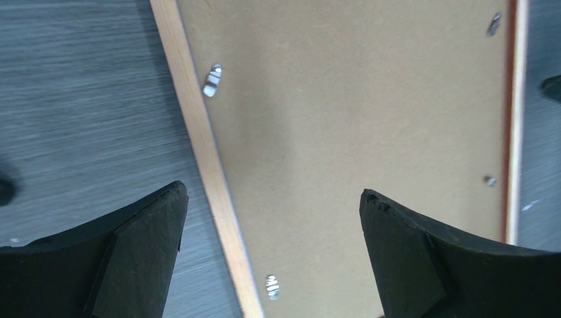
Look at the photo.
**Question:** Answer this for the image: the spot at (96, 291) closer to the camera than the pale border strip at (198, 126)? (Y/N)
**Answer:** Y

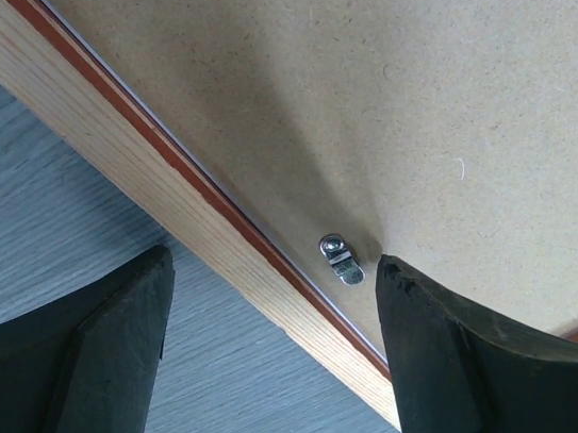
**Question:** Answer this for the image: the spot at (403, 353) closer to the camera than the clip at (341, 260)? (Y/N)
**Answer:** Y

